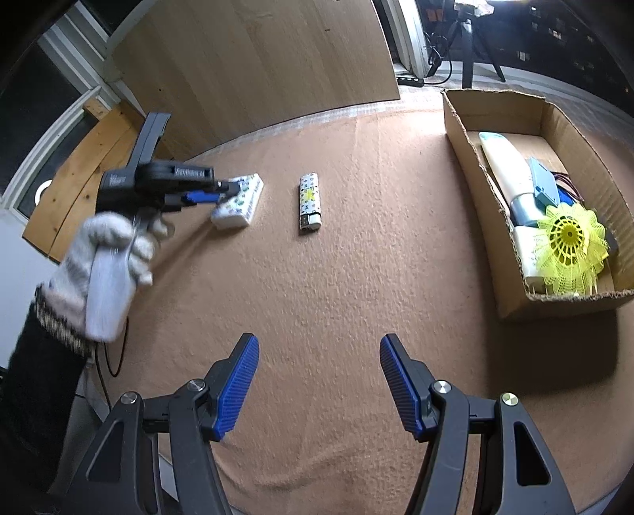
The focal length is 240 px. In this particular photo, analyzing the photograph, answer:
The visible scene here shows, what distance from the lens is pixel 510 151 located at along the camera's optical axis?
179 mm

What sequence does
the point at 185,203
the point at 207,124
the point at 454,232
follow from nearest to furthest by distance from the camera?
the point at 454,232, the point at 185,203, the point at 207,124

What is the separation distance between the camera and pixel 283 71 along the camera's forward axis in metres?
0.322

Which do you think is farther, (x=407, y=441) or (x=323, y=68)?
(x=323, y=68)

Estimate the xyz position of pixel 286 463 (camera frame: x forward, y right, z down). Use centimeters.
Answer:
(15.8, -3.0, 16.6)

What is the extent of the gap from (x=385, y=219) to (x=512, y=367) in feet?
0.589

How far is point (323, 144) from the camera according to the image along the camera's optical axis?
12.79 inches

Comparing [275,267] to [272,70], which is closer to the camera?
[275,267]

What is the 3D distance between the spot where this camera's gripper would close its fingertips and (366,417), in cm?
8.9

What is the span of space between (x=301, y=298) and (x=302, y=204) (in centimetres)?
10.8

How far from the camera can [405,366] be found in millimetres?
82

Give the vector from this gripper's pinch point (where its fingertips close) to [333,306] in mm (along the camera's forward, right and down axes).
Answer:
(82, 10, -4)

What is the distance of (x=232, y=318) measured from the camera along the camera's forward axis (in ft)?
0.795

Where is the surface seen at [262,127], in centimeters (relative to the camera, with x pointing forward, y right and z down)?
(42.9, -11.9, -28.7)

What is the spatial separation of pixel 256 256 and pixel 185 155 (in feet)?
1.482

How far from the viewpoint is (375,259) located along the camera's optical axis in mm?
217

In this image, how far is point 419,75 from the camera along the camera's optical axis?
13.56 inches

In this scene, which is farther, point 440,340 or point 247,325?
point 247,325

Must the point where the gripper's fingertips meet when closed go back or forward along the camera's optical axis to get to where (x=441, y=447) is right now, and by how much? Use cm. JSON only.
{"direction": "back", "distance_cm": 8.4}

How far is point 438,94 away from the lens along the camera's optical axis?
1.029ft

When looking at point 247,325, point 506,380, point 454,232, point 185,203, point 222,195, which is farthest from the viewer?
point 222,195

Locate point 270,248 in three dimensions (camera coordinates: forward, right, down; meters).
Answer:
(0.266, -0.056, -0.023)

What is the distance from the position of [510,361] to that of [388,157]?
0.841 feet

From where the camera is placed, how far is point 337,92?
35.2 cm

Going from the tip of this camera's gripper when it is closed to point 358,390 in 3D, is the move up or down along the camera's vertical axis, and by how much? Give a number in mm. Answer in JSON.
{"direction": "down", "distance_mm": 58}

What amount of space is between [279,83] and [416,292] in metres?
0.416

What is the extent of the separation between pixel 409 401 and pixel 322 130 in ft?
1.255
